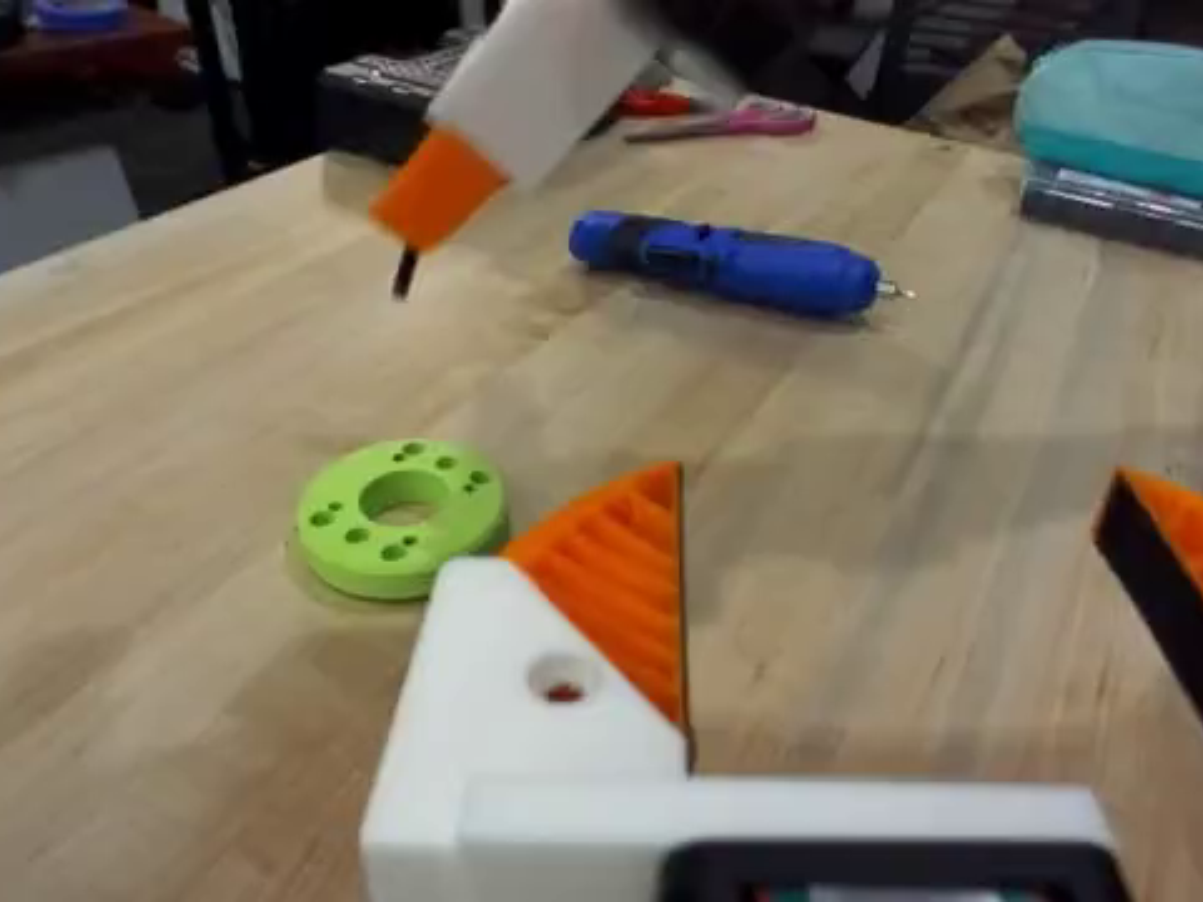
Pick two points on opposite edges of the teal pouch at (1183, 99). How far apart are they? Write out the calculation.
Real span ≈ 11.4 cm
Edge pixels: (1164, 188), (1194, 48)
Span in pixels = √((1194 − 1164)² + (188 − 48)²) = 143 px
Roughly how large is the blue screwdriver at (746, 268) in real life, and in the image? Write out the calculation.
Real span ≈ 23.5 cm
Edge pixels: (571, 243), (908, 292)
Span in pixels = √((908 − 571)² + (292 − 243)²) = 341 px
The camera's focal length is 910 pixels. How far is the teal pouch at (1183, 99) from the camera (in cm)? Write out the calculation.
Distance from the camera = focal length × real span ÷ span in pixels = 910 × 11.4 ÷ 143 = 72.5 cm
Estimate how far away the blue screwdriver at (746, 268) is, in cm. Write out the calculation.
Distance from the camera = focal length × real span ÷ span in pixels = 910 × 23.5 ÷ 341 = 62.7 cm
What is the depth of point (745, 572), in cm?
40.8
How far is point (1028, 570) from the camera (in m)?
0.423
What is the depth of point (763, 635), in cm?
37.9
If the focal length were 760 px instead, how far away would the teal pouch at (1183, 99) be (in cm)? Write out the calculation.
Distance from the camera = focal length × real span ÷ span in pixels = 760 × 11.4 ÷ 143 = 60.6 cm
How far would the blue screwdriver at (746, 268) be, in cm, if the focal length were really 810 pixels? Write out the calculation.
Distance from the camera = focal length × real span ÷ span in pixels = 810 × 23.5 ÷ 341 = 55.8 cm
